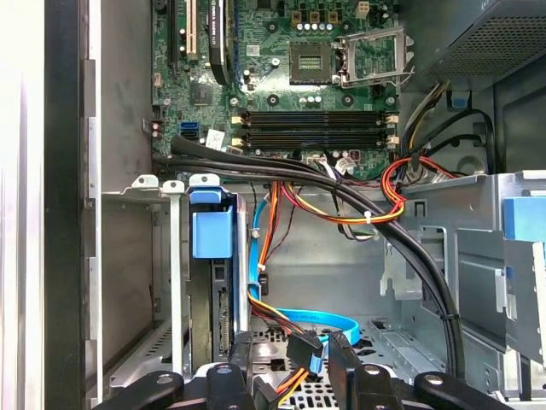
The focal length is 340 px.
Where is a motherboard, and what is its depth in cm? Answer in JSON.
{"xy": [251, 81], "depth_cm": 33.8}
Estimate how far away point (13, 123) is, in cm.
34.7
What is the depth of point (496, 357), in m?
0.198
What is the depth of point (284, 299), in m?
0.352
